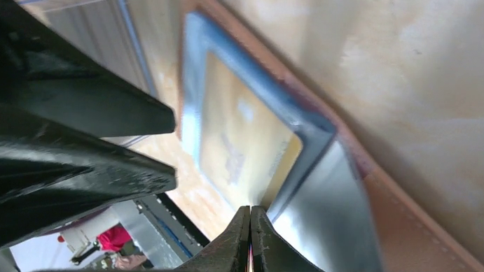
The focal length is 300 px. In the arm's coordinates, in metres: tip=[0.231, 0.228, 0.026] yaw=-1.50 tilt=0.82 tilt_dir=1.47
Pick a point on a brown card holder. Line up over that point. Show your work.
Brown card holder: at (421, 249)
Where the gripper would land: (272, 196)
Offset right in the image ≈ 0.069 m
Offset up in the image ≈ 0.035 m (measured parallel to the ground, though from here the point appears below the landing spot)
Image right, in the arm's axes = (cos(yaw), sin(yaw)) = (cos(-1.50), sin(-1.50)) = (0.071, -0.997)
Image up, in the arm's axes = (-sin(yaw), cos(yaw)) = (0.997, 0.071)
Move = offset right × image right + offset up × image up = 0.069 × (0.071, -0.997) + 0.035 × (0.997, 0.071) = (0.040, -0.066) m
Target = tip + move = (0.231, 0.228) + (0.040, -0.066) = (0.271, 0.162) m
Distance to move = √(0.040² + (-0.066)²) = 0.077 m
Already lined up (within 0.02 m)? 0.077 ≥ 0.02, so no
